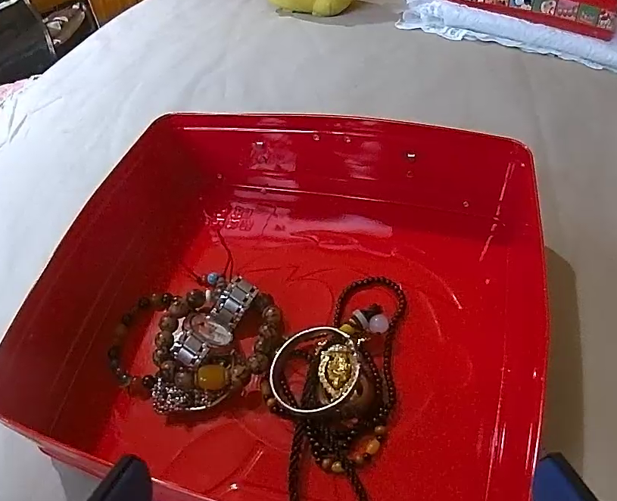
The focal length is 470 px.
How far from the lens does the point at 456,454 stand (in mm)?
204

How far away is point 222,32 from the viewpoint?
23.35 inches

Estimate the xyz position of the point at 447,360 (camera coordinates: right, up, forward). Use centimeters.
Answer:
(7.6, -5.9, 24.0)

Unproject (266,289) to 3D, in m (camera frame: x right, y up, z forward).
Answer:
(-0.026, -0.024, 0.286)

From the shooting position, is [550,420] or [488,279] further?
[488,279]

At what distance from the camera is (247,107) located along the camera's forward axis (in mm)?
437

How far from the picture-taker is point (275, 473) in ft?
0.684

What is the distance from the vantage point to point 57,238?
0.344 m

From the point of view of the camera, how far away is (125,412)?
239mm

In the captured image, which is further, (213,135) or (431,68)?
(431,68)

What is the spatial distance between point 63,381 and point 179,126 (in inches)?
7.41

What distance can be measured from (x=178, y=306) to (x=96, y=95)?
0.386 m

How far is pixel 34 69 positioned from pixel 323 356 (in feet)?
8.149

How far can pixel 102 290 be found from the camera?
0.272 m

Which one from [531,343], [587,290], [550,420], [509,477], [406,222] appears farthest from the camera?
[406,222]

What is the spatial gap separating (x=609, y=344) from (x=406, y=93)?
0.986ft

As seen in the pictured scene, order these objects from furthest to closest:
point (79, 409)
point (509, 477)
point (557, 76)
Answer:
1. point (557, 76)
2. point (79, 409)
3. point (509, 477)

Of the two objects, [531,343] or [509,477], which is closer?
[509,477]

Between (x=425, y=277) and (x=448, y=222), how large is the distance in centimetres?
4.8

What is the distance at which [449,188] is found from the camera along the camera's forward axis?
0.960 feet

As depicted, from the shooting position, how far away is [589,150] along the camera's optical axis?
0.363 meters

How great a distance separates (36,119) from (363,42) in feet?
1.362

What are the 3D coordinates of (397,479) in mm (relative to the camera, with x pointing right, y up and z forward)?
(42, -108, 199)
